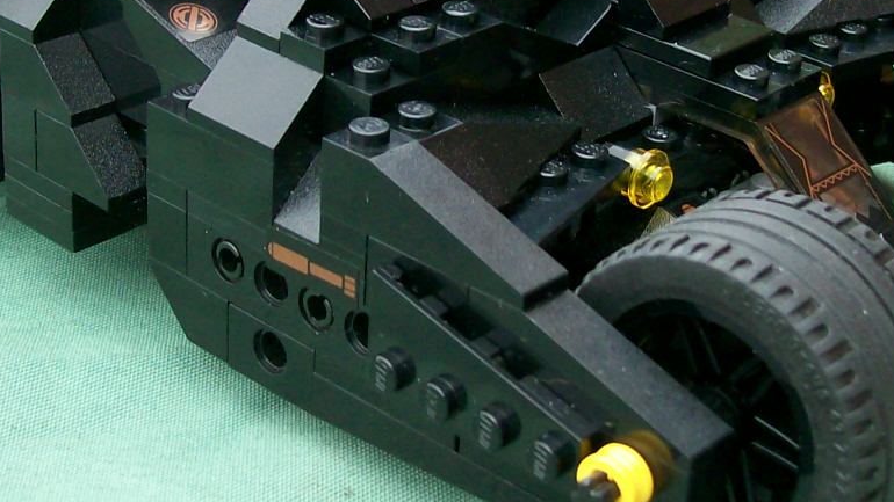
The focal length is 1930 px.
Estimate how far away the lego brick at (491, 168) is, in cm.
23.9
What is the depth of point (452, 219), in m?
0.22
